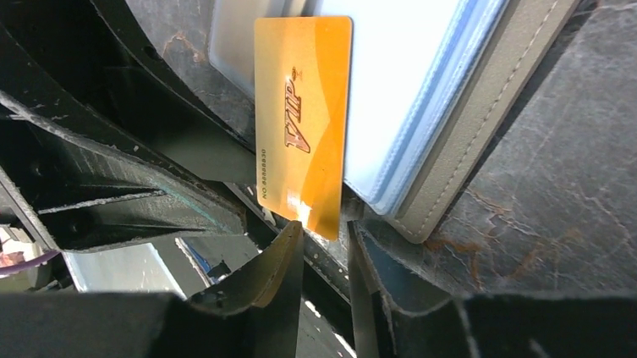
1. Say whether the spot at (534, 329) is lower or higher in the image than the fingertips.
Lower.
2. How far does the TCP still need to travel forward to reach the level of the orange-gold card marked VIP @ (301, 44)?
0.05 meters forward.
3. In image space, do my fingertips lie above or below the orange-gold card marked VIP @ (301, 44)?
Below.
